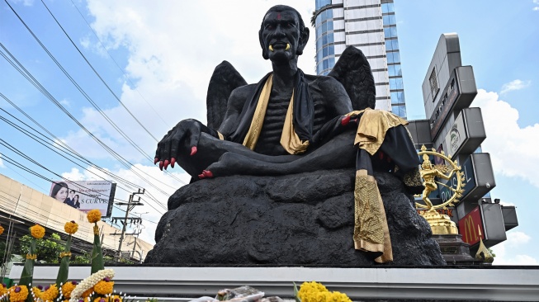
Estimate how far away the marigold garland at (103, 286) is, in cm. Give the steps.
Edge pixels: (93, 287), (113, 287)
Real size ~ 7.5 cm
Size in pixels = 113 - 93 = 20 px
Focal length ~ 430 px
Depth = focal length * real size / size in pixels = 430 * 7.5 / 20 = 161.2 cm
